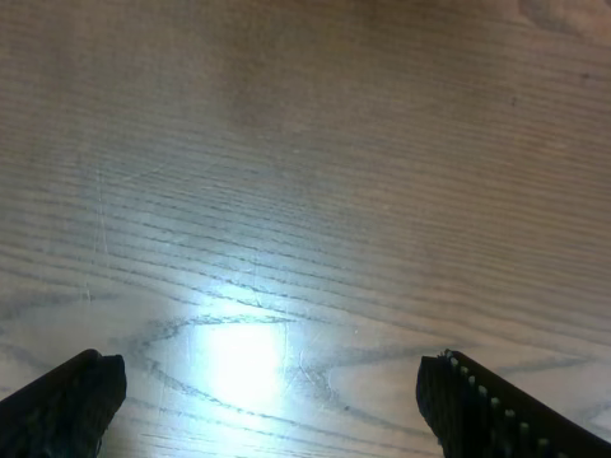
Could you estimate how far the surface at (257, 346) is from the camera? Answer in inches.
Answer:
9.9
Quick check: how far is the surface at (289, 116) from the surface at (247, 162)? Answer in inches.
Answer:
1.3
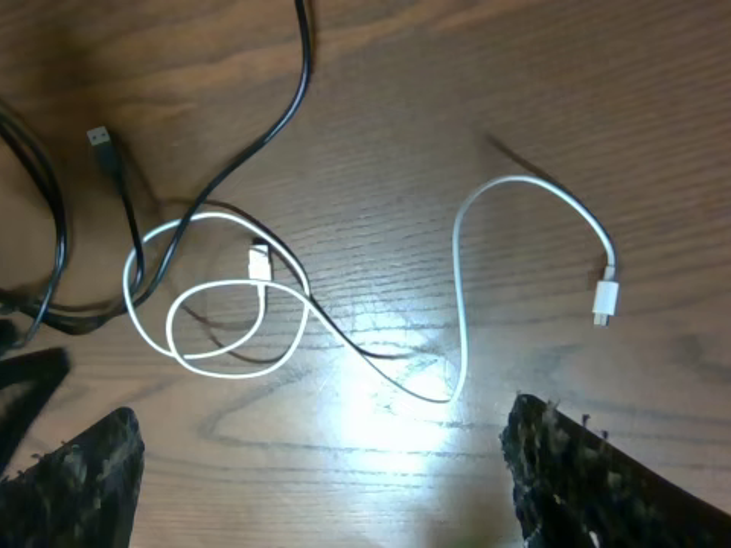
Could you estimate how far the surface at (503, 258) is from the camera? Answer in inches.
Answer:
11.2
Quick check: how far is the surface at (646, 44) from the surface at (6, 513)? Answer in inches.
Answer:
11.3
